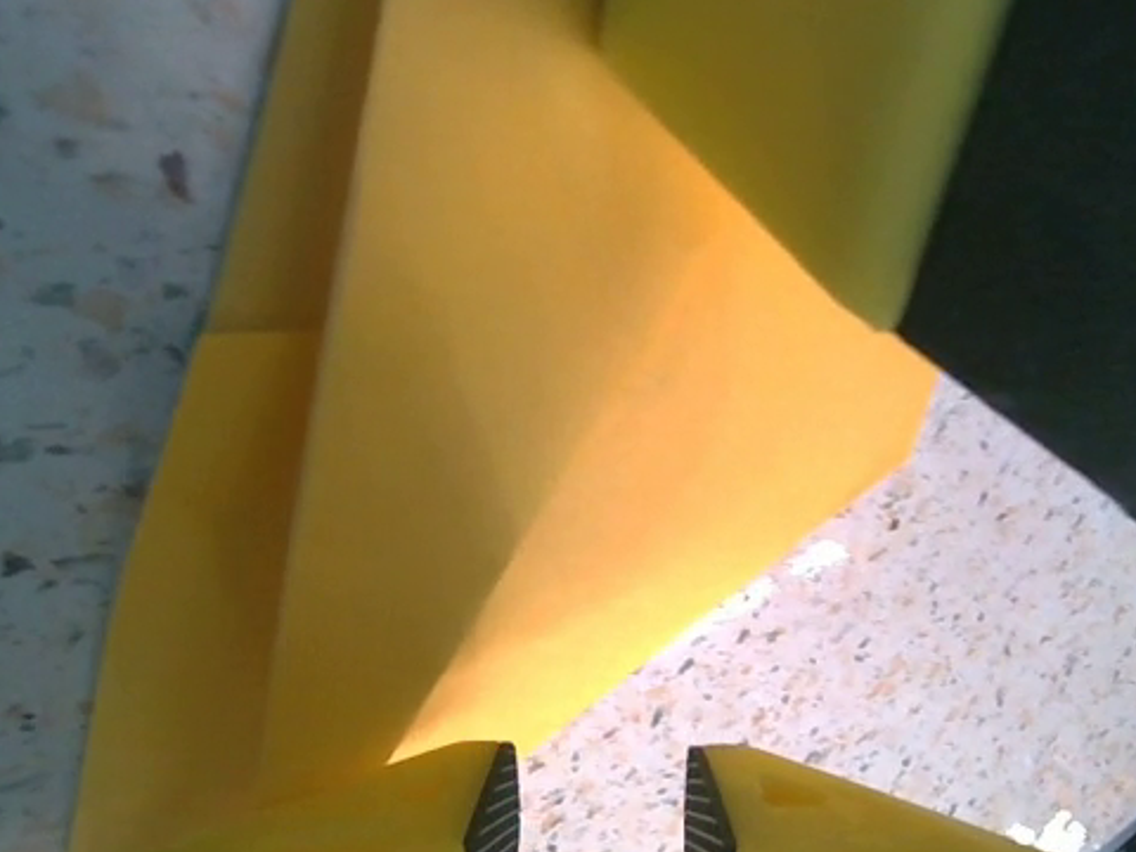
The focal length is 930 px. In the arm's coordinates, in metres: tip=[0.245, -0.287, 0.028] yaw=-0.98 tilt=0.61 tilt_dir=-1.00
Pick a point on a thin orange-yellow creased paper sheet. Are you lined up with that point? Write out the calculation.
Thin orange-yellow creased paper sheet: at (472, 465)
Spot straight below the gripper: (511, 680)
Error right in the image ≈ -0.003 m
Error up in the image ≈ 0.030 m
Image right, in the arm's axes = (cos(yaw), sin(yaw)) = (cos(-0.98), sin(-0.98)) = (0.557, -0.830)
Image up, in the arm's axes = (-sin(yaw), cos(yaw)) = (0.830, 0.557)
Move = error right × image right + error up × image up = -0.003 × (0.557, -0.830) + 0.030 × (0.830, 0.557) = (0.023, 0.019) m
New position = tip + move = (0.245, -0.287) + (0.023, 0.019) = (0.268, -0.268) m
Distance to move = √(0.023² + 0.019²) = 0.030 m
Lined up (within 0.02 m)? 0.030 ≥ 0.02, so no
